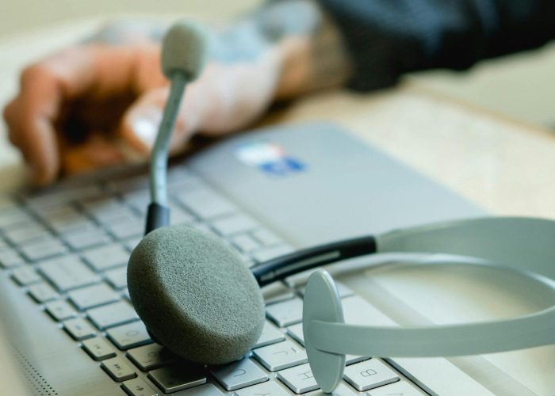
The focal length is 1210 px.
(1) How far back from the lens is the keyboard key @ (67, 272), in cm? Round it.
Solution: Depth: 52 centimetres.
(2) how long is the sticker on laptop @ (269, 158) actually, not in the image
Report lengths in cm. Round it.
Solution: Approximately 4 centimetres.
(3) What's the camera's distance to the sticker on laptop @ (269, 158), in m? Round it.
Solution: 0.63 metres from the camera.
